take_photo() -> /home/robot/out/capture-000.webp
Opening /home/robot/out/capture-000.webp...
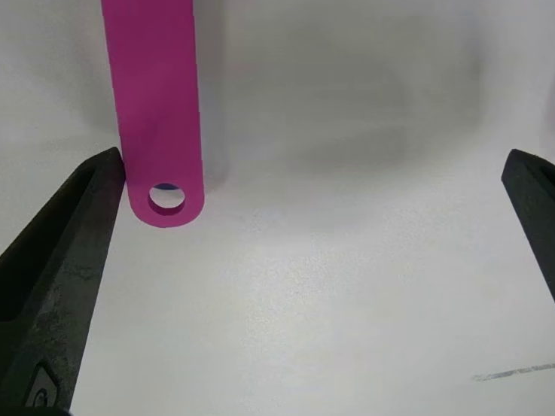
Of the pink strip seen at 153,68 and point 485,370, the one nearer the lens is the pink strip seen at 153,68.
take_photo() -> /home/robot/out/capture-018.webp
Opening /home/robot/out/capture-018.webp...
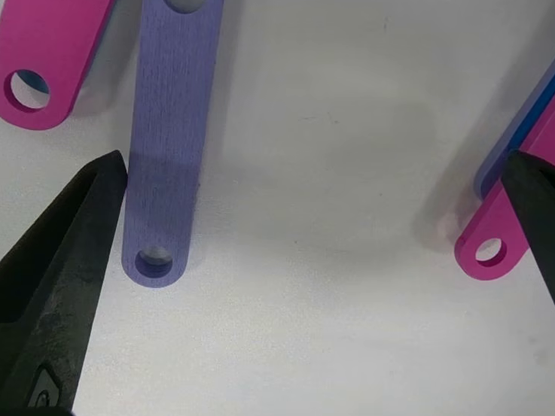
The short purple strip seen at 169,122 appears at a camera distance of one hundred twenty-one millimetres.
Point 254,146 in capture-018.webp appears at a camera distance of one hundred thirty-one millimetres.
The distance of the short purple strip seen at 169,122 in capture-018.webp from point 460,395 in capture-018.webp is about one hundred forty-two millimetres.
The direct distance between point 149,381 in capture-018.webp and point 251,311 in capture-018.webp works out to forty-two millimetres.
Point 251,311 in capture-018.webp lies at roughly one hundred fifty-three millimetres from the camera.
